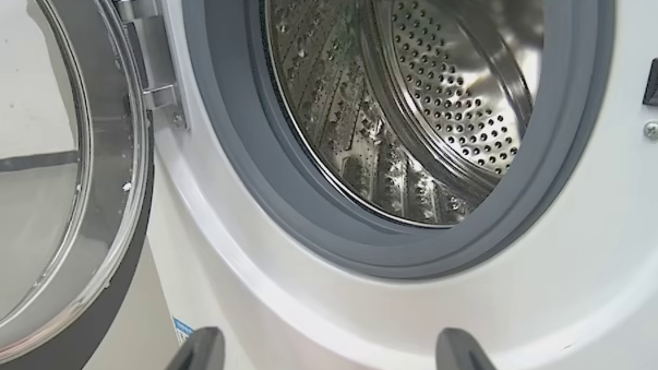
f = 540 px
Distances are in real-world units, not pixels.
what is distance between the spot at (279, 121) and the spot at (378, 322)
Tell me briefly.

Best guess: 7.5 inches.

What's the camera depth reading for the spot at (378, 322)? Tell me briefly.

15.9 inches.

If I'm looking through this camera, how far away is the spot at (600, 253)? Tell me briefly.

Approximately 10.7 inches.

